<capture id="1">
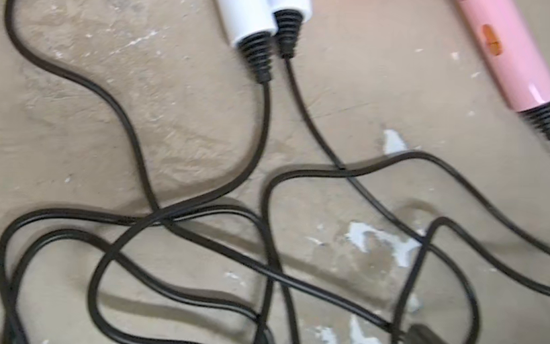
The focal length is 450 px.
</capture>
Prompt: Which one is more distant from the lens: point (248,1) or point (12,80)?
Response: Point (248,1).

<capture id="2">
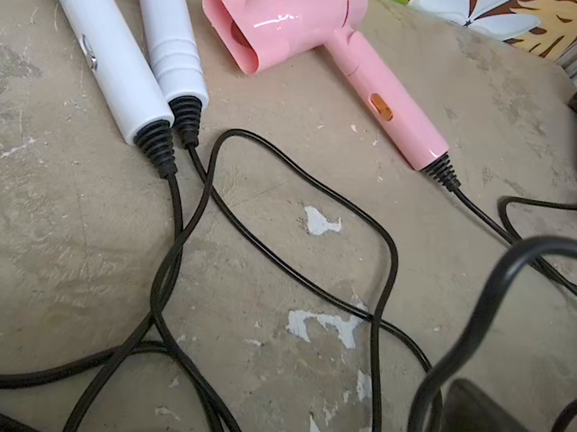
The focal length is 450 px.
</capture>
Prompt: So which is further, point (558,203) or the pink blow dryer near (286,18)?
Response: Point (558,203).

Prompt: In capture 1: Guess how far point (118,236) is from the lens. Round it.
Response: Approximately 0.25 m.

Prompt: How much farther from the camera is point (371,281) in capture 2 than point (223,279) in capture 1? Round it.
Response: 0.06 m.

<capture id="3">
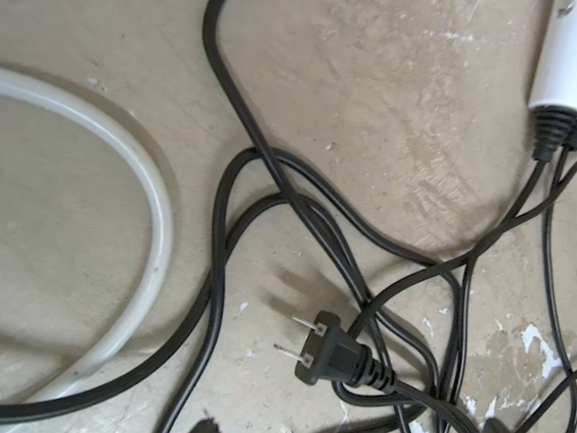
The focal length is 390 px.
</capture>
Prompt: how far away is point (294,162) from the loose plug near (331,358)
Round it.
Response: Approximately 0.08 m.

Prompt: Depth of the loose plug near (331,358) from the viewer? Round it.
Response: Approximately 0.16 m.

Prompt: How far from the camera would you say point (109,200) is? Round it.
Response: Approximately 0.15 m.

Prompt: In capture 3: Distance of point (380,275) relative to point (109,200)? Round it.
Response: Approximately 0.12 m.

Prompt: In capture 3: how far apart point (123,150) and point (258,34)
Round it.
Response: Approximately 0.07 m.

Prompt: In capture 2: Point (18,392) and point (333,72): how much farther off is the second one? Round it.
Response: Approximately 0.24 m.

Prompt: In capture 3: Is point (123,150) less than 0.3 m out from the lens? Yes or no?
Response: Yes.

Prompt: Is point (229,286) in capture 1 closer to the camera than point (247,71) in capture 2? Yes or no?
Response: Yes.

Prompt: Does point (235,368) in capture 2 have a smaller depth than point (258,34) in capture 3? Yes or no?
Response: No.

